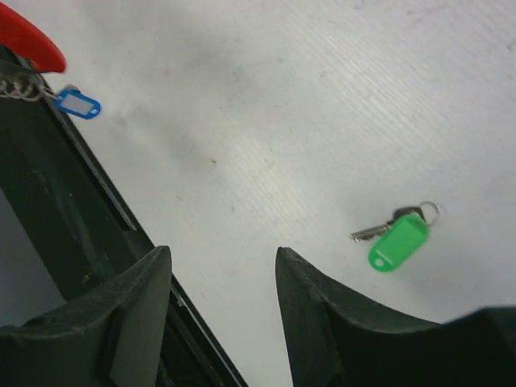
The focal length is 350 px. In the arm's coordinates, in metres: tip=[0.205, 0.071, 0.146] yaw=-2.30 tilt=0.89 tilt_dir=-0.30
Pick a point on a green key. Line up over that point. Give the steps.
Green key: pixel (407, 234)
Where the gripper would land: (309, 221)
Offset right in the image: about 0.070 m
Offset up in the image: about -0.005 m
Image right, in the arm's axes = (cos(yaw), sin(yaw)) = (cos(-2.30), sin(-2.30)) = (-0.666, -0.746)
Image up, in the arm's axes = (-sin(yaw), cos(yaw)) = (0.746, -0.666)
Move = offset right * image right + offset up * image up = 0.070 * (-0.666, -0.746) + (-0.005) * (0.746, -0.666) = (-0.050, -0.049) m
New position = tip + move = (0.205, 0.071) + (-0.050, -0.049) = (0.155, 0.022) m
Length of the move = sqrt((-0.050)^2 + (-0.049)^2) = 0.070 m
Lined up before moving (within 0.02 m)? 0.070 >= 0.02, so no
